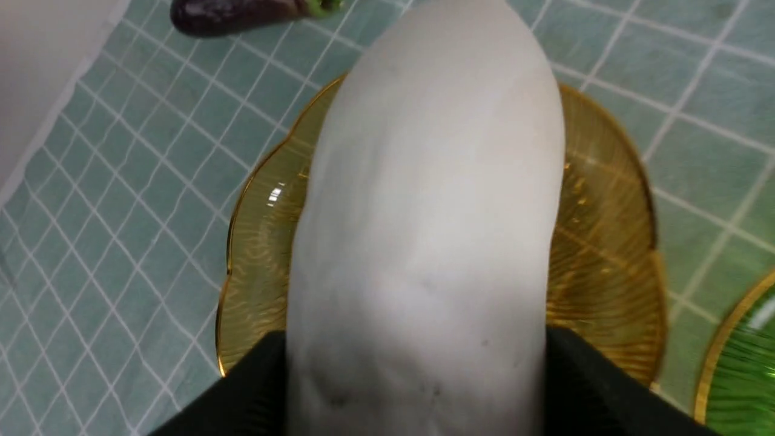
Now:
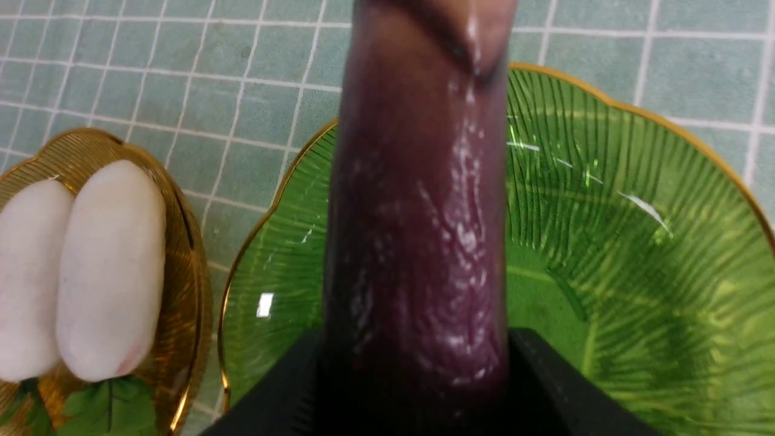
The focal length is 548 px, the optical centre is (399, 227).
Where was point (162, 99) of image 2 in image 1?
[574, 37]
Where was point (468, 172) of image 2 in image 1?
moved
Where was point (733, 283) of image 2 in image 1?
out of view
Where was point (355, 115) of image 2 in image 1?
moved
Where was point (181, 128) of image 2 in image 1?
[597, 79]
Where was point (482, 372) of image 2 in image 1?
moved
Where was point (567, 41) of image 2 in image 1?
out of view
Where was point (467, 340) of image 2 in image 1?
moved
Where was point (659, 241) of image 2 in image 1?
out of view
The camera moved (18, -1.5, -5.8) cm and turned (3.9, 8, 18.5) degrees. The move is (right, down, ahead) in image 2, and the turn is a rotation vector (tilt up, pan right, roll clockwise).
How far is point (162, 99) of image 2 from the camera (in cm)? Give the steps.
Match in image 1: (574, 37)
Lens distortion: small
With the camera's turn undone = (574, 37) rotated by (-3.9, -8, -18.5) degrees = (432, 50)
Disparity in x = 432 − 162 = 270 px
Pixels from centre = 432 − 399 = 33 px
Depth = (focal length × move right − pixels from centre × move ahead) ÷ disparity = (548 × 18 − 33 × (-5.8)) ÷ 270 = (9864 − (-191.4)) ÷ 270 = 10055.4 ÷ 270 = 37.2 cm
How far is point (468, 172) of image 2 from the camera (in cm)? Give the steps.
Match in image 1: it moved, so can't triangulate
Depth by eye ≈ 8.5 cm
